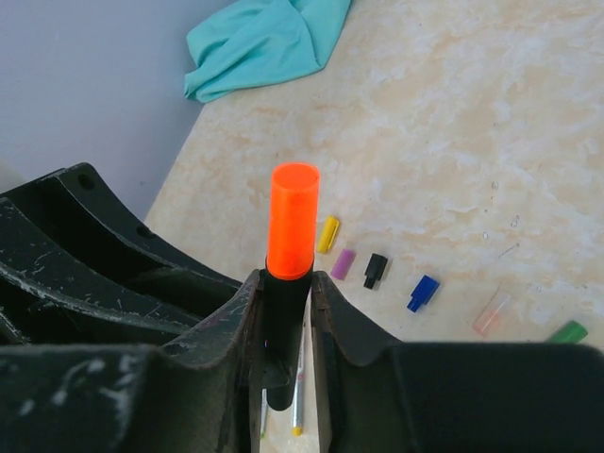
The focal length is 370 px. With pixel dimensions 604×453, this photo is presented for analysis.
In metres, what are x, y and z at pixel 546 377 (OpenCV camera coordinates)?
(0.022, 0.013, 0.032)

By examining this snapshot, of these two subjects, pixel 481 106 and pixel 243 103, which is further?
pixel 243 103

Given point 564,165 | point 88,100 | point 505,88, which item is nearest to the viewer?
point 564,165

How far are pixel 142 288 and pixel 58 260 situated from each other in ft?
0.134

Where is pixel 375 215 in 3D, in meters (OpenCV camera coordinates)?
(0.075, -0.014, 0.379)

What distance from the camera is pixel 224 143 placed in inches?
21.85

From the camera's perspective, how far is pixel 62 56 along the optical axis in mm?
515

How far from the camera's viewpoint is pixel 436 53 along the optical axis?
40.5cm

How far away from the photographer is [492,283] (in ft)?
0.987

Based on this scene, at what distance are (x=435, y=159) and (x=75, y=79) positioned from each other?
1.689 ft

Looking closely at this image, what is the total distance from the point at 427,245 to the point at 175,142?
511 millimetres

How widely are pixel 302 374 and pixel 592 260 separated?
10.25 inches

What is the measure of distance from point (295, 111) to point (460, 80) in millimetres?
207

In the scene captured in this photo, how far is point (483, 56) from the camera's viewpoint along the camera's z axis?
37.2 cm

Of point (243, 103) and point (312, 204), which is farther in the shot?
point (243, 103)

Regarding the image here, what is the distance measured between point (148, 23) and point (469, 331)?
0.630 meters

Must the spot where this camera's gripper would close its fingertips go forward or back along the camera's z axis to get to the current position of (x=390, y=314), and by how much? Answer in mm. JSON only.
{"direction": "forward", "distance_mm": 188}

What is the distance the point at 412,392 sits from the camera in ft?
0.103

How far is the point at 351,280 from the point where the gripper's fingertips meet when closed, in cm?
22.9

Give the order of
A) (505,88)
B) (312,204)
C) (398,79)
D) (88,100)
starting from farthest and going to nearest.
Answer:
(88,100), (398,79), (505,88), (312,204)

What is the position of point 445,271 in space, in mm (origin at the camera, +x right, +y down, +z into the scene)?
(127, 37, 323)

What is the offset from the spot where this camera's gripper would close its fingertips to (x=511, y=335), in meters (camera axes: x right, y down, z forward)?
(0.165, 0.061, 0.133)

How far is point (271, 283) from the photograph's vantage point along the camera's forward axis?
0.407 ft

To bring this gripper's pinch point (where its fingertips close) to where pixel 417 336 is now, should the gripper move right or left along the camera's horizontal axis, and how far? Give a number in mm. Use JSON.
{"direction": "right", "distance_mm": 104}

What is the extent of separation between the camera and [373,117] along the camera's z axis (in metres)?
0.422

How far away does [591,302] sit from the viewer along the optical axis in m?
0.262

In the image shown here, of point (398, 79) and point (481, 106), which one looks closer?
point (481, 106)
